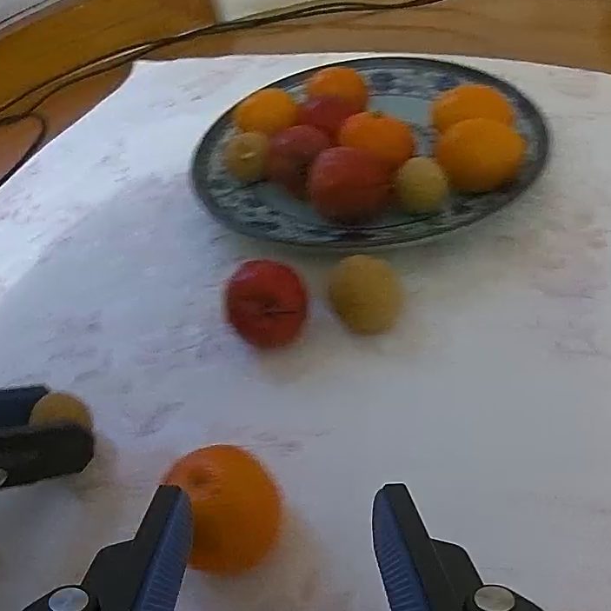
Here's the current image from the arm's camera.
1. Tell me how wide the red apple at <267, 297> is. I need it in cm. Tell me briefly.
Width-wise, the red apple at <267, 297> comes in at 2.9 cm.
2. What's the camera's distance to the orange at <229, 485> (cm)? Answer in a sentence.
Along the camera's viewing axis, the orange at <229, 485> is 13.3 cm out.
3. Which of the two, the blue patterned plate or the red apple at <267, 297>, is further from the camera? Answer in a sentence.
Comparing how far the blue patterned plate and the red apple at <267, 297> are from the camera, the farther is the blue patterned plate.
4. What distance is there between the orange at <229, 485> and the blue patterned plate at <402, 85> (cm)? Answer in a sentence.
The actual distance between the orange at <229, 485> and the blue patterned plate at <402, 85> is close to 25.8 cm.
